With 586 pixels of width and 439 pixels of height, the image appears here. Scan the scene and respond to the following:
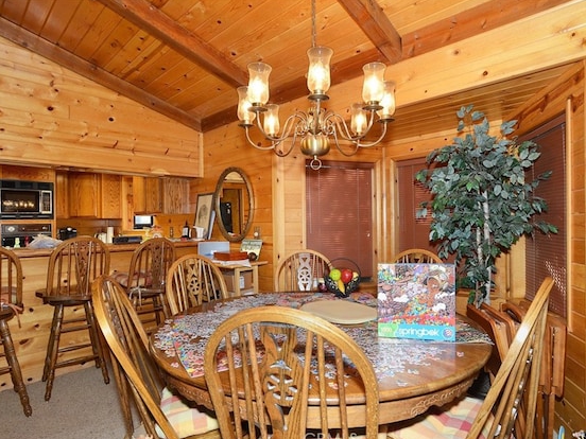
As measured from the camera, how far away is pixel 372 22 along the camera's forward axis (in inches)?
91.7

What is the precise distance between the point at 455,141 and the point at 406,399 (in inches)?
86.5

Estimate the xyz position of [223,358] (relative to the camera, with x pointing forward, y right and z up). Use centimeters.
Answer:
(125, -25, -50)

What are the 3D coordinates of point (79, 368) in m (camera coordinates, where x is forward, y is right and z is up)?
(3.17, -1.91, -1.34)

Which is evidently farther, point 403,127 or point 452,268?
point 403,127

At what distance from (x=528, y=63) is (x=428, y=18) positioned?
2.37 ft

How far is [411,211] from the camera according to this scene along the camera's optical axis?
12.5ft

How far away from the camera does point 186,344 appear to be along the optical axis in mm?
1394

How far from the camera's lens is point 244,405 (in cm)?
103

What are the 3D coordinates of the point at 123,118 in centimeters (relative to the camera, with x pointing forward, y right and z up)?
(398, -189, 113)

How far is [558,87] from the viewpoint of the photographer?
2.09 meters

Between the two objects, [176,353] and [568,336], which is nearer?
[176,353]

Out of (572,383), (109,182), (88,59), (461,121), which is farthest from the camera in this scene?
(109,182)

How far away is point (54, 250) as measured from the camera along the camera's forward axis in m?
2.59

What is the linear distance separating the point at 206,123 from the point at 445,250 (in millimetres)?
3131

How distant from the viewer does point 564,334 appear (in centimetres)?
123

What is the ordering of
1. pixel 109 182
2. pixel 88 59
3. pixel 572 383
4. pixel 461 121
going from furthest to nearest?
pixel 109 182 > pixel 88 59 > pixel 461 121 > pixel 572 383

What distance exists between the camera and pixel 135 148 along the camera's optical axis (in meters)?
4.06

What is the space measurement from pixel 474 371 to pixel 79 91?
4.21 meters

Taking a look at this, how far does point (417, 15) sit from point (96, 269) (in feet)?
10.3

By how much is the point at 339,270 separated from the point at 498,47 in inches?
64.8

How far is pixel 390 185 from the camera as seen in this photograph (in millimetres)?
3945

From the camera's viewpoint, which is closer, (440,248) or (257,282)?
(440,248)
